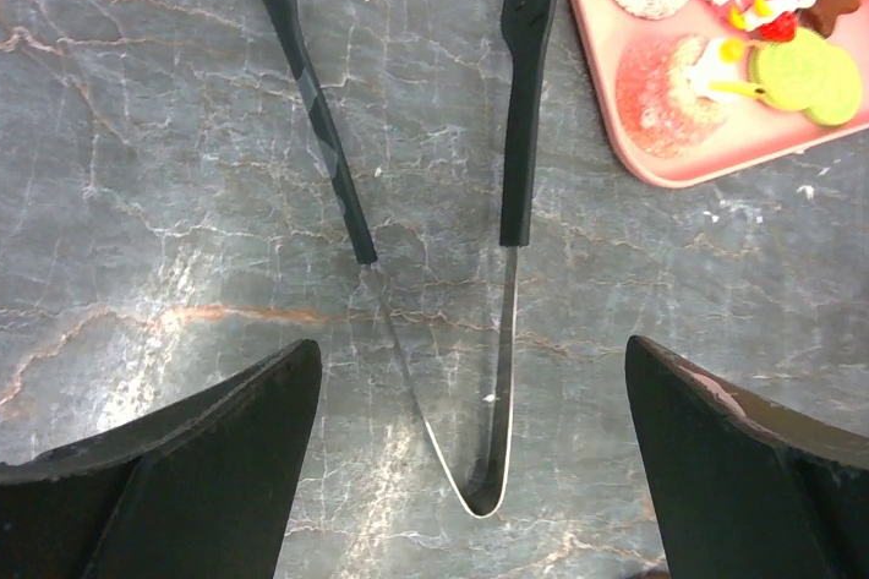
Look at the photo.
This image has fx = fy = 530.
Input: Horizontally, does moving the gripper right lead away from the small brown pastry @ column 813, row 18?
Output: No
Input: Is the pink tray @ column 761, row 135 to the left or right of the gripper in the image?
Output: right
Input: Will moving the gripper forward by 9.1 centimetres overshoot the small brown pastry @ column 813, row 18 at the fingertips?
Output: No
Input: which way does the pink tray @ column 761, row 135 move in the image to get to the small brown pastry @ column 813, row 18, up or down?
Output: up
